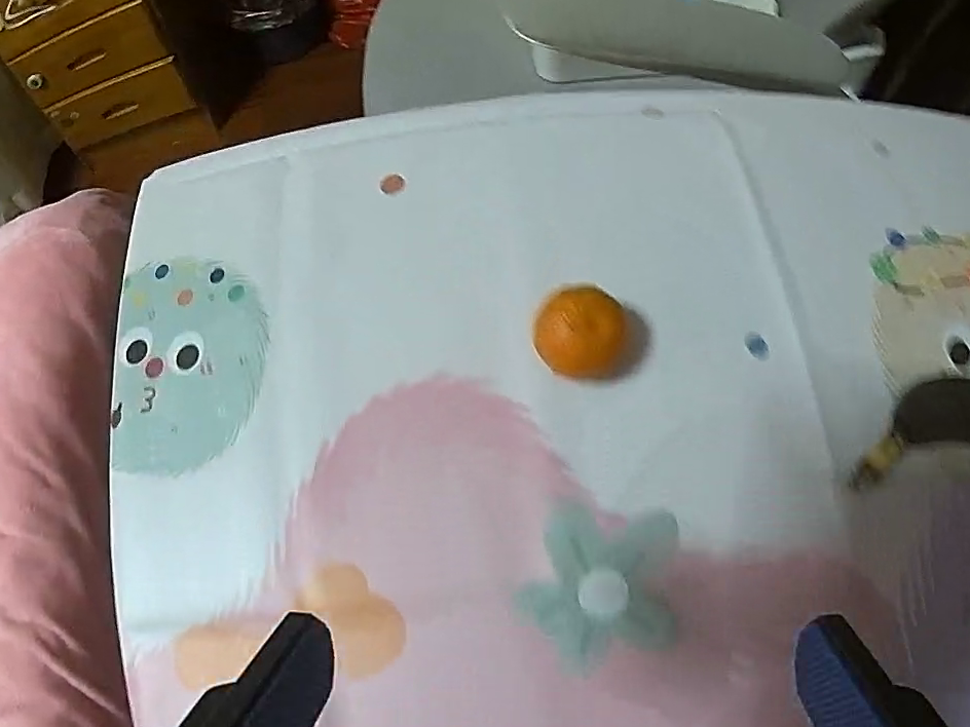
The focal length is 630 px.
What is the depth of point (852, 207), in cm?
31.3
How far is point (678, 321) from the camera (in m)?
0.288
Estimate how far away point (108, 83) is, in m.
0.812
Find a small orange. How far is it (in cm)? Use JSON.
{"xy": [581, 328], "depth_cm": 25.0}
